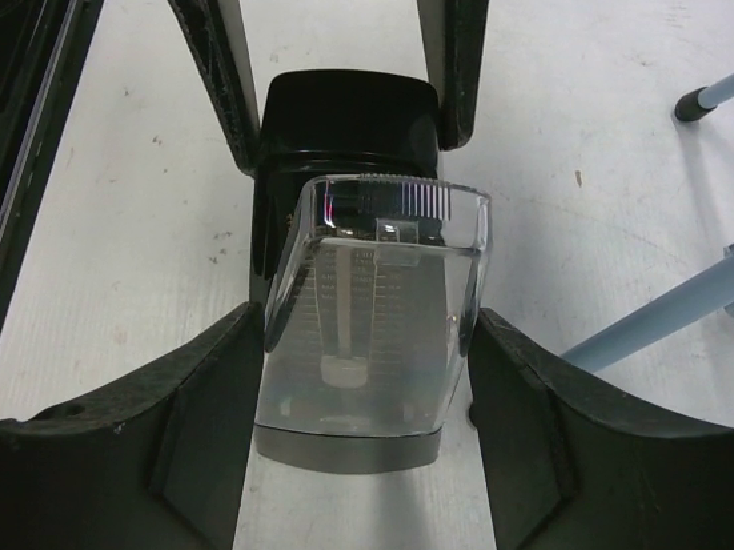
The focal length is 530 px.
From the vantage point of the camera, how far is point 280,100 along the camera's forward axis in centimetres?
11.2

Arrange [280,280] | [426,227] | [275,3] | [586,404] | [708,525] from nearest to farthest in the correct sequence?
[708,525] < [586,404] < [426,227] < [280,280] < [275,3]

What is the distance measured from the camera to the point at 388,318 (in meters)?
0.12

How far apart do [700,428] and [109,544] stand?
0.08 metres

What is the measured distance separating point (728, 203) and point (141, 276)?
0.37 m

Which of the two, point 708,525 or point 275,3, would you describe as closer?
point 708,525

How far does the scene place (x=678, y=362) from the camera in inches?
11.42

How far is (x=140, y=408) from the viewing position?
0.256 ft

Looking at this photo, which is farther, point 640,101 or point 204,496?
point 640,101

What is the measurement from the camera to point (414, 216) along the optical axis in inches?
4.02

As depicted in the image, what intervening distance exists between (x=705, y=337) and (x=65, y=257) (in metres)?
0.38

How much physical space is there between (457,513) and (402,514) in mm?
27

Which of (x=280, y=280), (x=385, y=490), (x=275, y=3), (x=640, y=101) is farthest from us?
(x=275, y=3)

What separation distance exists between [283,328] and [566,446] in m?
0.08

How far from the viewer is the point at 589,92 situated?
14.54 inches

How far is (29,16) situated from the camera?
38.5 centimetres

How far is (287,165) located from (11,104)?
13.94 inches

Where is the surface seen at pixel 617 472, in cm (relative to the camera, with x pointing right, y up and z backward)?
(2.9, -2.3, -6.1)

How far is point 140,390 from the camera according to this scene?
0.09 m

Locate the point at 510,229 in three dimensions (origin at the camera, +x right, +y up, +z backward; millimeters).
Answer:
(89, 28, -324)

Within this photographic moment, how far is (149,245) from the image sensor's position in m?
0.32

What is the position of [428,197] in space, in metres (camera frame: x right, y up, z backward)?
(0.012, 0.015, -0.103)

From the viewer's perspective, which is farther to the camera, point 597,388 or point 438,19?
point 438,19
